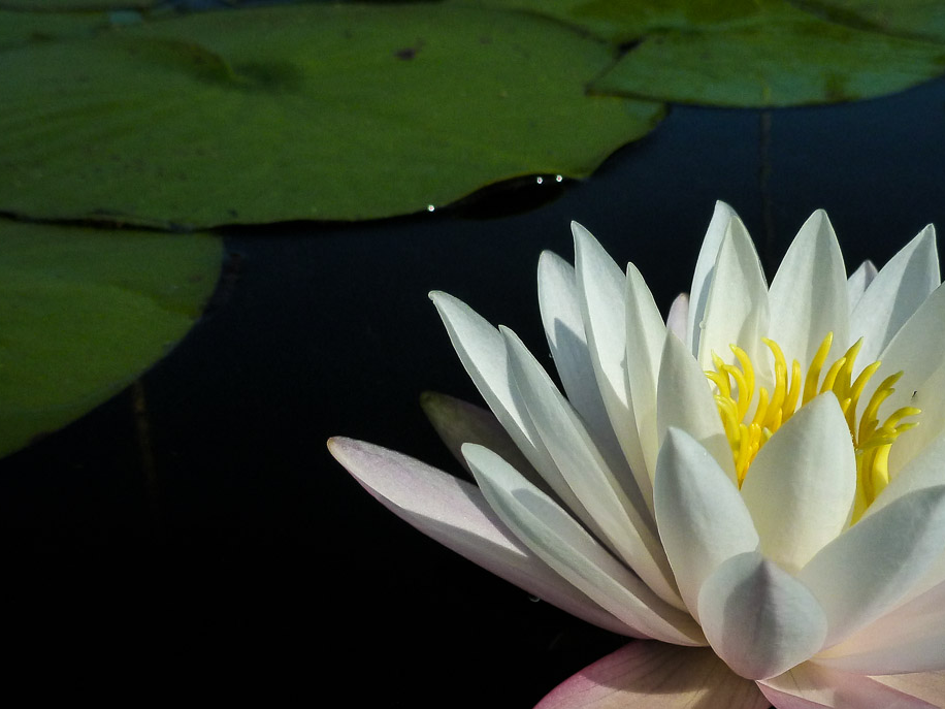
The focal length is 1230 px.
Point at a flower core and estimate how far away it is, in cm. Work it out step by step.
Position in the image: (794, 394)
Endpoints: (705, 373), (911, 428)
Size in pixels = sqrt((911 - 705)**2 + (428 - 373)**2) = 213 px
Physical size ~ 3.1 cm
Distance from the camera = focal length * physical size / size in pixels = 1230 * 3.1 / 213 = 17.9 cm
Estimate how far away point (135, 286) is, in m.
0.252
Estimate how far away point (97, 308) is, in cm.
24.0
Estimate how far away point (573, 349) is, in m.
0.190
